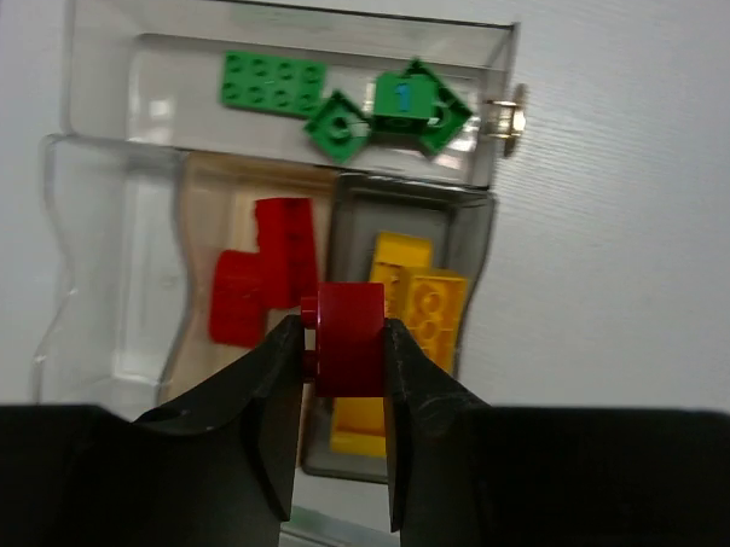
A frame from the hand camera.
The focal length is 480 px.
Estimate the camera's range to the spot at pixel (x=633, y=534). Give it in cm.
2.9 centimeters
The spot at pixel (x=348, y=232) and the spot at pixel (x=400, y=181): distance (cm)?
7.8 centimeters
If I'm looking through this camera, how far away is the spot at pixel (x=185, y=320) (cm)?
26.6 centimeters
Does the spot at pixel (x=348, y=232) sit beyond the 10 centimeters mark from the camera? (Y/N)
Y
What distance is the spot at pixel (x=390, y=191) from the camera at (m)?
0.294 meters
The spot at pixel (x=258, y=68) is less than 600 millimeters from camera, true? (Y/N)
Y
